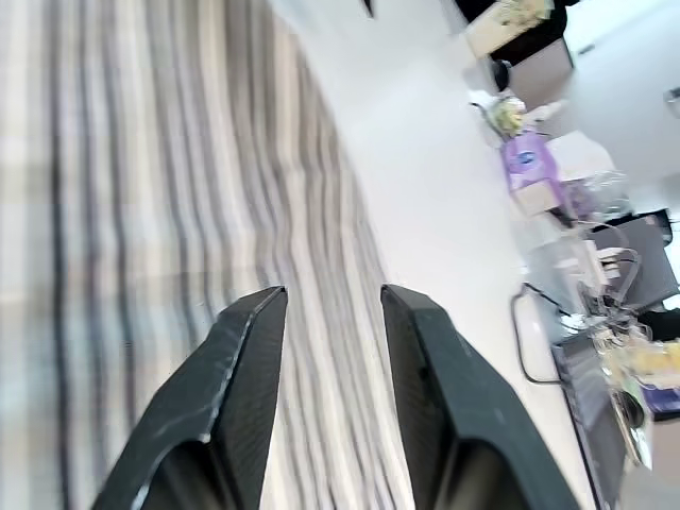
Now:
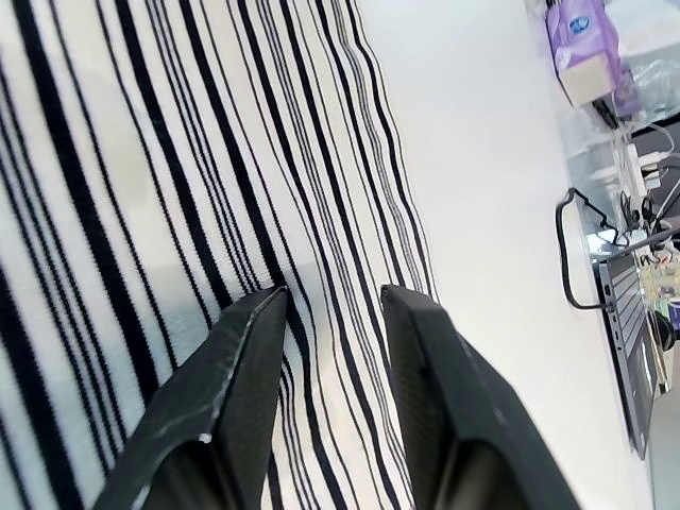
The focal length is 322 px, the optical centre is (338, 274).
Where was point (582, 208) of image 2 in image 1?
[537, 299]
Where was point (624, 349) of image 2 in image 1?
[583, 423]
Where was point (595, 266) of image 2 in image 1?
[551, 348]
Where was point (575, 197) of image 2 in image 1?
[528, 290]
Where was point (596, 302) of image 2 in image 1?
[555, 378]
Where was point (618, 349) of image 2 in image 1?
[578, 423]
